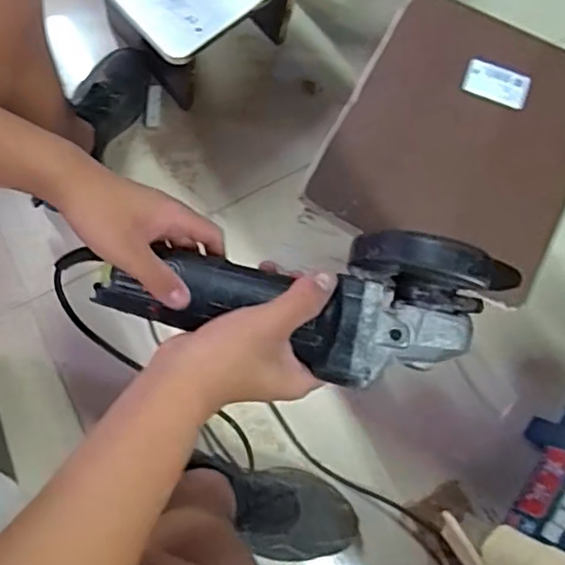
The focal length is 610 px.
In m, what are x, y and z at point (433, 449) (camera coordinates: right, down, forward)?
(0.197, 0.223, 0.967)

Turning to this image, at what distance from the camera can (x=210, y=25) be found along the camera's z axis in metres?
0.740

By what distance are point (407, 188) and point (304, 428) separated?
0.445 metres

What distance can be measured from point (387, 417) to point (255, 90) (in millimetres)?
542

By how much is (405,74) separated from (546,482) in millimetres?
526

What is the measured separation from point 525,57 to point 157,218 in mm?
489

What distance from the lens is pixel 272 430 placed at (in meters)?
0.929

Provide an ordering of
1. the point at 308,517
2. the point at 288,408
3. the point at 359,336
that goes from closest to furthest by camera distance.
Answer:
the point at 359,336 < the point at 308,517 < the point at 288,408

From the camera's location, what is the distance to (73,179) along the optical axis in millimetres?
400

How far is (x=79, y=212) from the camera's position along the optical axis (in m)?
0.409

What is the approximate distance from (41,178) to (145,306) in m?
0.125

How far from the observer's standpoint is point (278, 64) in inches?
39.77

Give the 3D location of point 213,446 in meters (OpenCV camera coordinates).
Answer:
(-0.097, 0.209, 0.839)

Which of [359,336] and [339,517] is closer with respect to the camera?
[359,336]

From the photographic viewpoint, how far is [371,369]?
1.380 feet

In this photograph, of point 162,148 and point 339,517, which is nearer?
point 339,517

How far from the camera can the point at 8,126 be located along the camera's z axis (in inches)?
14.74

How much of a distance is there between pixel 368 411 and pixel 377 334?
1.890 feet

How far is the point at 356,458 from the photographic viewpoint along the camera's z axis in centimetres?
95.7

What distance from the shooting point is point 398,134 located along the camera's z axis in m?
0.642

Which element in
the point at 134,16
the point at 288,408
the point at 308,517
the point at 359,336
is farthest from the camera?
the point at 288,408

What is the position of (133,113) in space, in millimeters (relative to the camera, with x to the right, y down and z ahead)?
(-242, -275, 939)

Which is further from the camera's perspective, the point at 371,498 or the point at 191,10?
the point at 371,498
